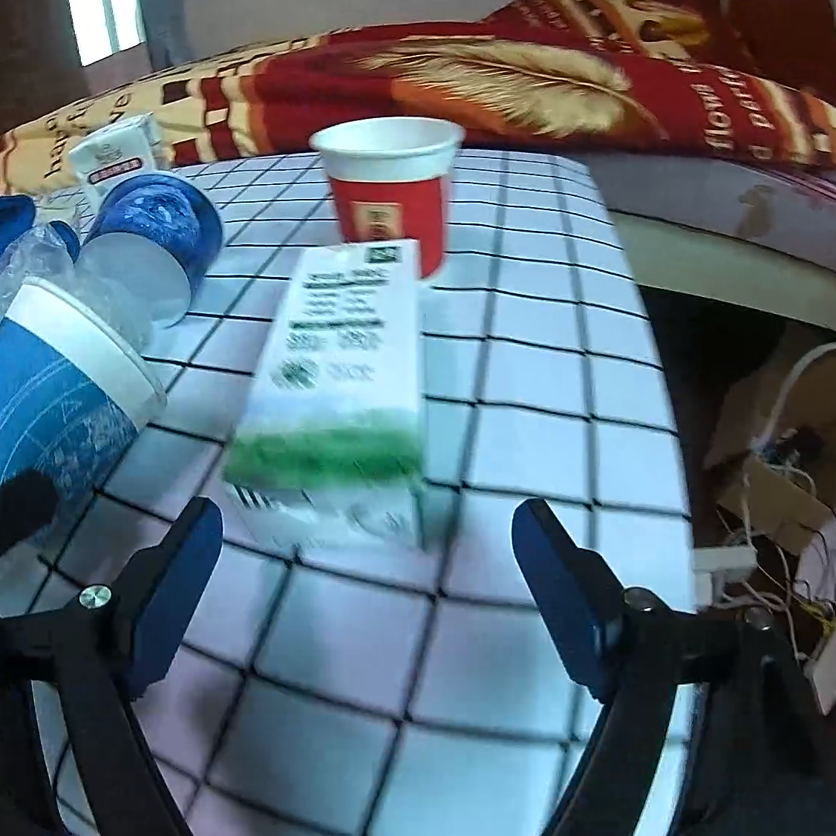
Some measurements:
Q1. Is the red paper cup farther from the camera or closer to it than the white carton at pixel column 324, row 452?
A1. farther

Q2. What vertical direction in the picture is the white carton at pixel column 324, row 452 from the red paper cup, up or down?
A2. down

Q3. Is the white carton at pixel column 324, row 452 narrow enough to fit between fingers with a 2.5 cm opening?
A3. no

